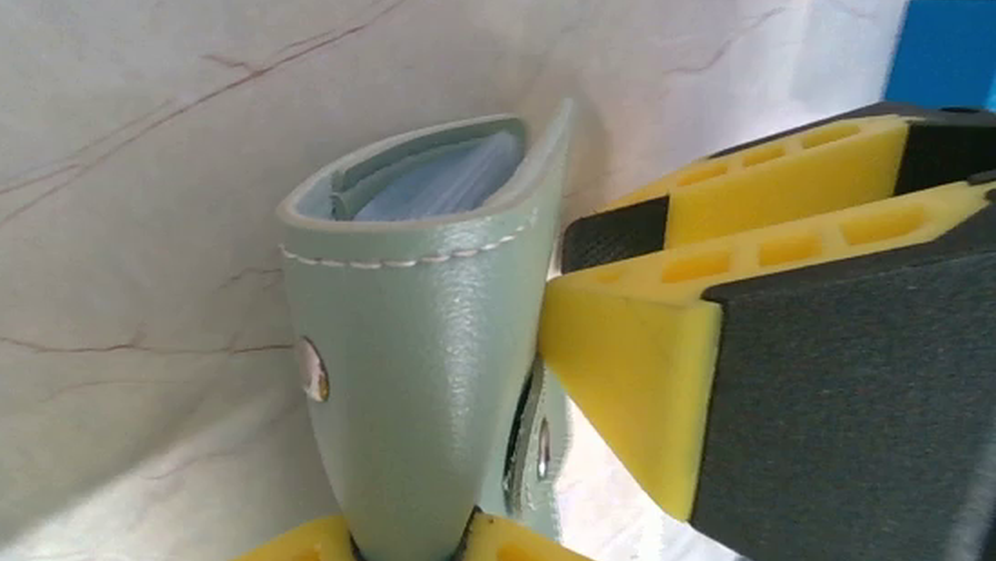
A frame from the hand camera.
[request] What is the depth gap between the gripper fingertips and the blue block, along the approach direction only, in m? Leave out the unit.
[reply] 0.18
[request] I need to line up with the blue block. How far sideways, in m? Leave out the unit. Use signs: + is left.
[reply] -0.18
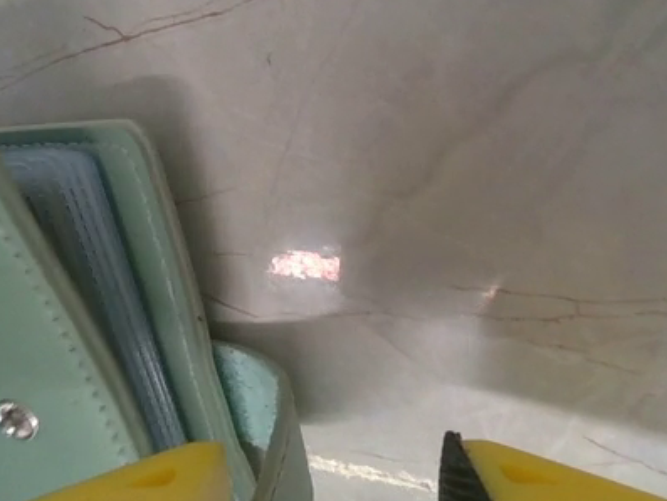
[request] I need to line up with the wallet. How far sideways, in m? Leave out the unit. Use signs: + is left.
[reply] 0.05
